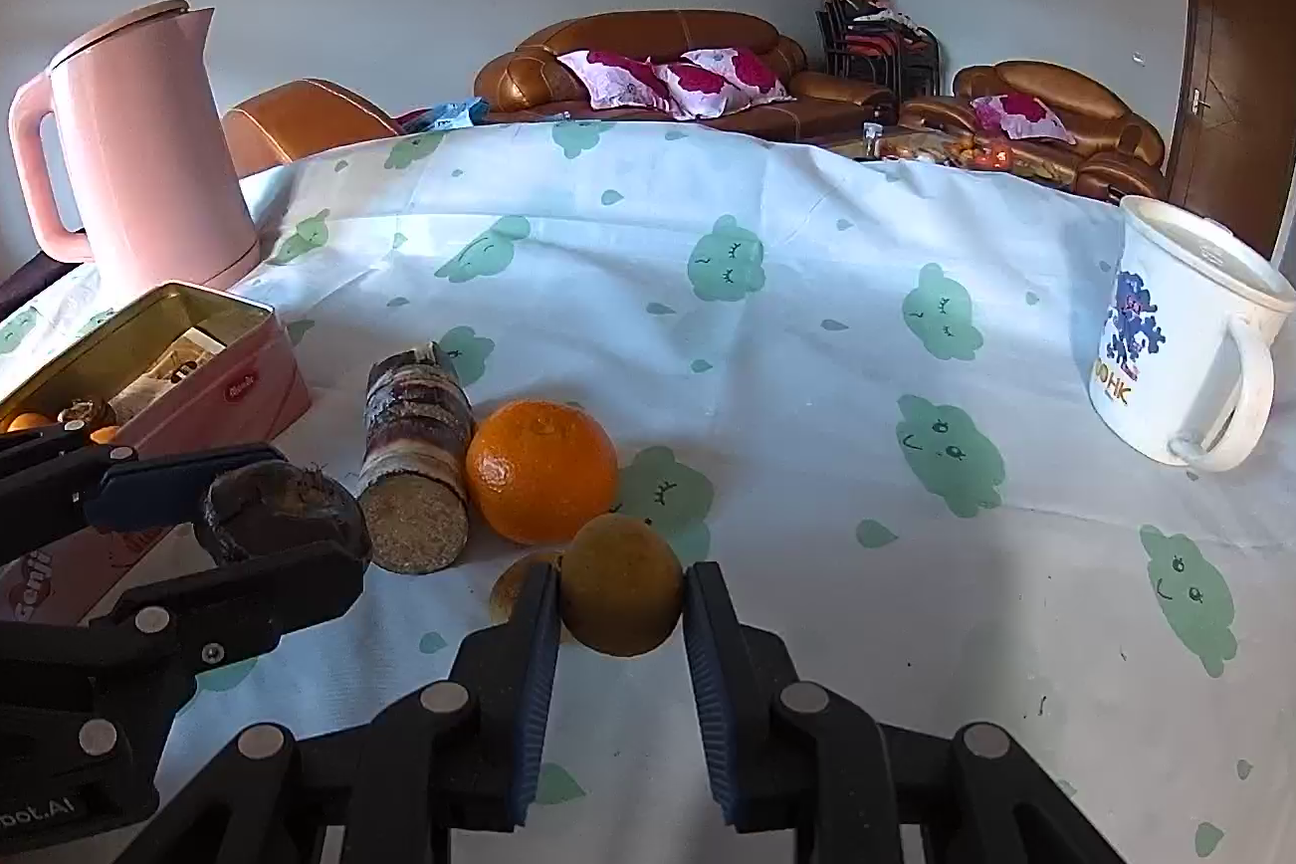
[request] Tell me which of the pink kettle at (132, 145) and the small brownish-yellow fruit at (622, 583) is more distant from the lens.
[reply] The pink kettle, it's more distant.
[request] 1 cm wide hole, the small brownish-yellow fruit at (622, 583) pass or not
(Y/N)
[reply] N
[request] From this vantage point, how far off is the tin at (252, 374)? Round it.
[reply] Around 22 cm.
